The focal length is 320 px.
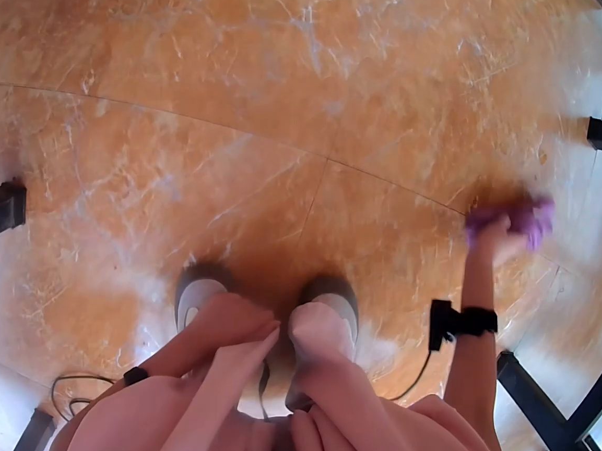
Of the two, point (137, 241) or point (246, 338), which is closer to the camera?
point (246, 338)

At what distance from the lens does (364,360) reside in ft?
1.75

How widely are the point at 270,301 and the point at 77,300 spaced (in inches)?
12.73

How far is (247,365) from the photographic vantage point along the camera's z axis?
0.28m

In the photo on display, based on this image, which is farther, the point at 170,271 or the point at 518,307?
the point at 518,307

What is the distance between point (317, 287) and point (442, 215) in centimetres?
22.4

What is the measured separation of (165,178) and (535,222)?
0.57 m

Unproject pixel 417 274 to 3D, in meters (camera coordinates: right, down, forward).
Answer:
(0.190, 0.078, 0.494)

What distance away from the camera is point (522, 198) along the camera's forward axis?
0.49 metres

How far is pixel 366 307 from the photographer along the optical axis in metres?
0.50

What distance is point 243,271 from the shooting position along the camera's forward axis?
0.44 metres

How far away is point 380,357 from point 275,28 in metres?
0.55

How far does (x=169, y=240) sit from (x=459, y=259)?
0.46m

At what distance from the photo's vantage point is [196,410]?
0.19 m

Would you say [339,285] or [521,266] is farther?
[521,266]

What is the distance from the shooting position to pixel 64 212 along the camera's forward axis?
378mm

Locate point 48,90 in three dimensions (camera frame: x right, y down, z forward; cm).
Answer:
(-35.5, -20.4, 32.6)

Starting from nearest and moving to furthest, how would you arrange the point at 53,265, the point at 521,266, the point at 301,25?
the point at 301,25 < the point at 53,265 < the point at 521,266

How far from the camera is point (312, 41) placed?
368 millimetres

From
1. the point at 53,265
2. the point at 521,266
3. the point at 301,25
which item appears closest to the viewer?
the point at 301,25

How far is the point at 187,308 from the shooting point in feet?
1.29

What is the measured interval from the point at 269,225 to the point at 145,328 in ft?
0.86

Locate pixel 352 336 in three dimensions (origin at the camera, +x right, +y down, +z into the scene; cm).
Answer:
(7.8, 16.3, 45.1)
